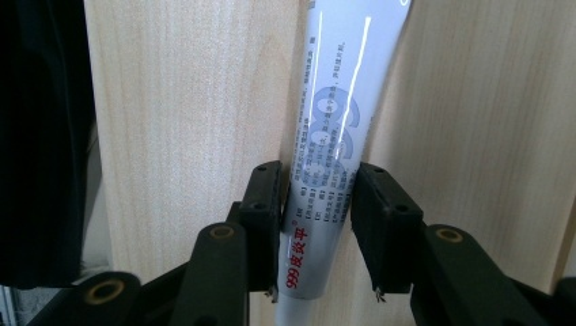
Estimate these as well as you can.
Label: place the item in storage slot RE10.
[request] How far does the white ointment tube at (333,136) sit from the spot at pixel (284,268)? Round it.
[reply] 4 centimetres
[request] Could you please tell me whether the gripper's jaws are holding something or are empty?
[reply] The jaws are closed around an object and holding it.
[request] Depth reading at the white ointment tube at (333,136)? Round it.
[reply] 8 centimetres
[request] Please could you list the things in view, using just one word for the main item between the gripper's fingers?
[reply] Tube
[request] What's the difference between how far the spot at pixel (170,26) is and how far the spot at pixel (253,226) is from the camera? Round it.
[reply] 3 centimetres
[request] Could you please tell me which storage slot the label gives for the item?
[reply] Slot RE10
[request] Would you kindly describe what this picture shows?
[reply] A black two-fingered gripper holds a white tube with red and dark printed writing in front of a pale wood-grain surface, with something dark at the left edge.
